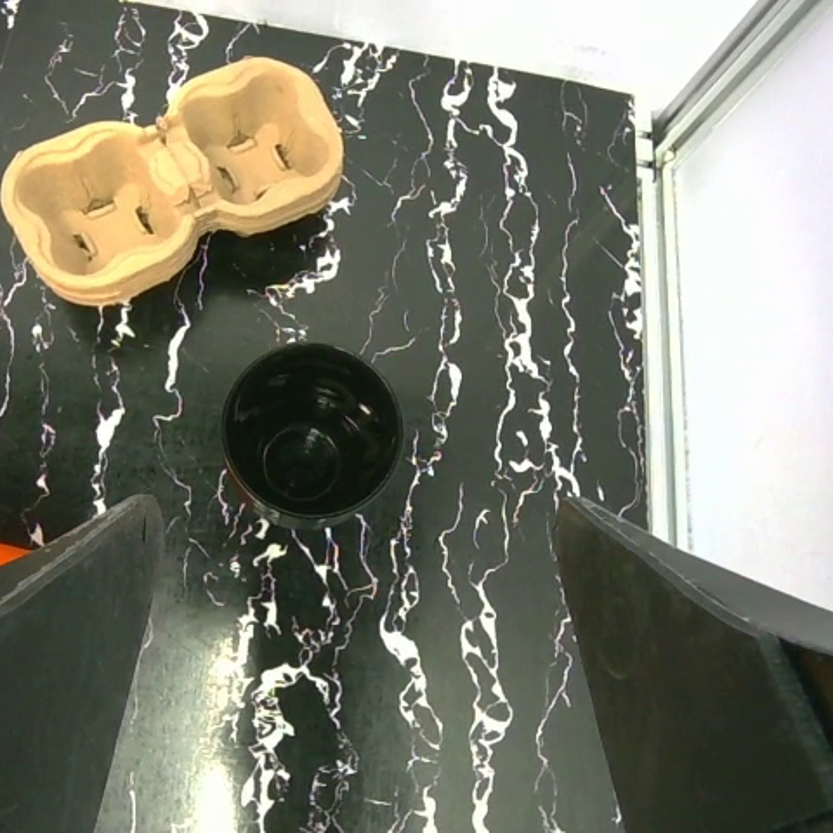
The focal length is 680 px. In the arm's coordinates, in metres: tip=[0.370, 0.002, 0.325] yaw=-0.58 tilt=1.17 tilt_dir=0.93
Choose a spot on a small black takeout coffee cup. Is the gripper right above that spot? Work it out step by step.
Small black takeout coffee cup: pixel (313, 426)
Spot straight below the gripper: (293, 589)
Offset right in the picture ≈ 0.007 m
Offset up in the picture ≈ 0.095 m
Picture right, in the arm's axes = (cos(yaw), sin(yaw)) = (cos(-0.58), sin(-0.58)) = (0.836, -0.548)
Picture up, in the arm's axes = (-sin(yaw), cos(yaw)) = (0.548, 0.836)
Move = offset right · picture right + offset up · picture up = 0.007 · (0.836, -0.548) + 0.095 · (0.548, 0.836) = (0.058, 0.076) m
Goal = tip + move = (0.370, 0.002) + (0.058, 0.076) = (0.428, 0.078) m
Distance to move = √(0.058² + 0.076²) = 0.096 m
Lined up (within 0.02 m)? 0.096 ≥ 0.02, so no
